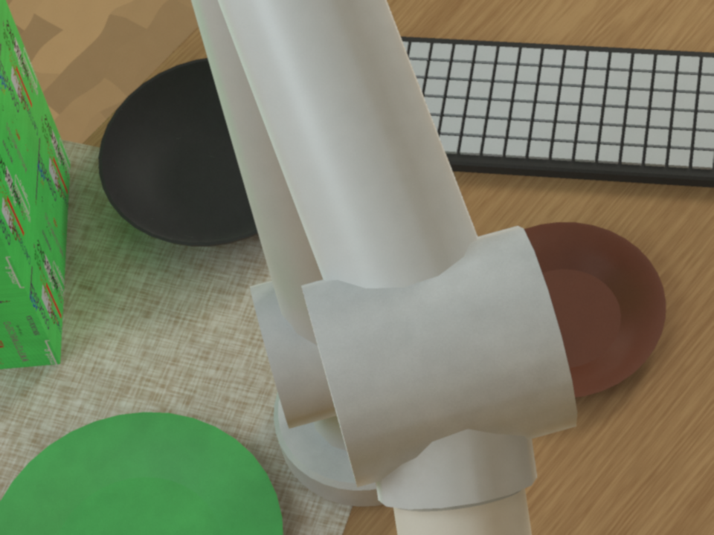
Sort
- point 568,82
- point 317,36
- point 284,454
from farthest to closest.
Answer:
point 568,82
point 284,454
point 317,36

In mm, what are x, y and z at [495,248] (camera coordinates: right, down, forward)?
(69, -9, 1125)

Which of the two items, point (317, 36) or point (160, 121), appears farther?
point (160, 121)

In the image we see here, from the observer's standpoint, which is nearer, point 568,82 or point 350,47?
point 350,47

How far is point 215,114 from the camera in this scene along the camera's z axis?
6.278 feet

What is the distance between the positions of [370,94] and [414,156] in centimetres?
3.8

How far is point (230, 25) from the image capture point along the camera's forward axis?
3.807 feet

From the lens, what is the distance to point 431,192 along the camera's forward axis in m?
1.126

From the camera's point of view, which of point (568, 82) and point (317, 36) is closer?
point (317, 36)

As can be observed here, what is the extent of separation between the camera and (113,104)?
2.728 meters

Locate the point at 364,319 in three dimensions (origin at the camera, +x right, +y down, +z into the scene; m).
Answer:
(0.004, 0.026, 1.105)

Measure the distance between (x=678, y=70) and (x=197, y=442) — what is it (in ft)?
1.680

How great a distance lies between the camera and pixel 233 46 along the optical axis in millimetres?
1348

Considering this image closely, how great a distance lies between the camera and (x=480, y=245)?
1.130 metres

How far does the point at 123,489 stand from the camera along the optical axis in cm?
173.6

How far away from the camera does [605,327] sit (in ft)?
5.780

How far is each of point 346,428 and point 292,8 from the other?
0.213m

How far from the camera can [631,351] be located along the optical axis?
1.737m

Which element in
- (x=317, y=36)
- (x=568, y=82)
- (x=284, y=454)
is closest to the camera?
(x=317, y=36)

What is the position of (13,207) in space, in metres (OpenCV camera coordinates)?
(-0.259, -0.045, 1.698)

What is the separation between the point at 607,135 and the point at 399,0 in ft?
0.802

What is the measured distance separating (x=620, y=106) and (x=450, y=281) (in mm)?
782

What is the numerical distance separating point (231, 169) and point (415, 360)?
2.662ft
